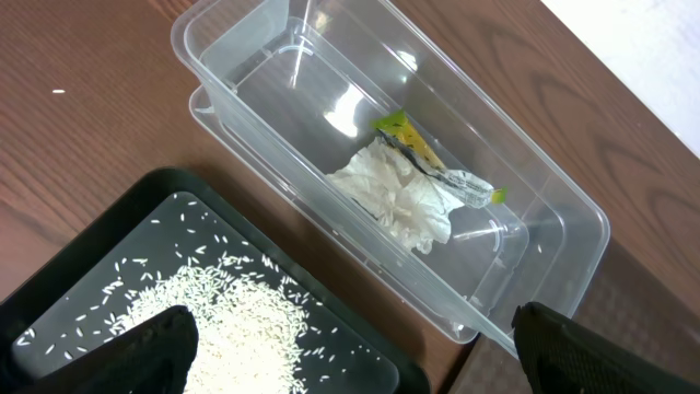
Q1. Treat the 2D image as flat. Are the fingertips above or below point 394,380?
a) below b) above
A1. b)

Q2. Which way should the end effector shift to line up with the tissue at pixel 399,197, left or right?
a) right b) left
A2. a)

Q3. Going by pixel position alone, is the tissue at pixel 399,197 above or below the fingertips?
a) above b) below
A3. a)

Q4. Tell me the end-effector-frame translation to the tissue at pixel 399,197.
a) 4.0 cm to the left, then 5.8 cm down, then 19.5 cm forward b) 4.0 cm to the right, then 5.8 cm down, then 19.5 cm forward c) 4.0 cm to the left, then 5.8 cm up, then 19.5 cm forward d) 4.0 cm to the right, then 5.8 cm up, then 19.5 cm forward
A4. b)

